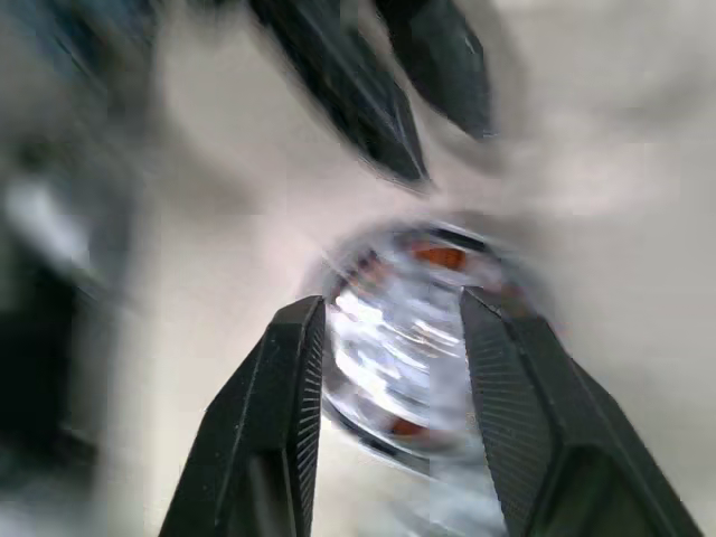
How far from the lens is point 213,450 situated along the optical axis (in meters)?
0.059

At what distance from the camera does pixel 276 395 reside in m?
0.064

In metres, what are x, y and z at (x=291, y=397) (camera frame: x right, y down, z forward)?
(-0.009, 0.019, 0.064)

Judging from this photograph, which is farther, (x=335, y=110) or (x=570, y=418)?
(x=335, y=110)

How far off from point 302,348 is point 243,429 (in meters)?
0.017

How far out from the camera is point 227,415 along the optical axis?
0.063 meters

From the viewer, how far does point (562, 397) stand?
0.062 meters

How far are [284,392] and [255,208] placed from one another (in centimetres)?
15.7

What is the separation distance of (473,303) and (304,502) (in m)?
0.050

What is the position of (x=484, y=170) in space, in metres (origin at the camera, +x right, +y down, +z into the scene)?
(0.057, -0.042, 0.189)

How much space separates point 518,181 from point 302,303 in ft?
0.440

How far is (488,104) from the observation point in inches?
6.43

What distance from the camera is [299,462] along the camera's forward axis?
0.205 ft

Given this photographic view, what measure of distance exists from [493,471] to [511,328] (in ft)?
0.088

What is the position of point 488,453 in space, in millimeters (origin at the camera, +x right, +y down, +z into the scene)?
(25, 35, 82)

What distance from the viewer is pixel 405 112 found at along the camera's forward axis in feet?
0.416

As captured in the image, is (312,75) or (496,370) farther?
(312,75)

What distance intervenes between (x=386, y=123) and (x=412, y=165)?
0.55 inches

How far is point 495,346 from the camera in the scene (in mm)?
78

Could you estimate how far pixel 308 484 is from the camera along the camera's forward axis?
0.228ft

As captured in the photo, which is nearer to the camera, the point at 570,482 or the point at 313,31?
the point at 570,482
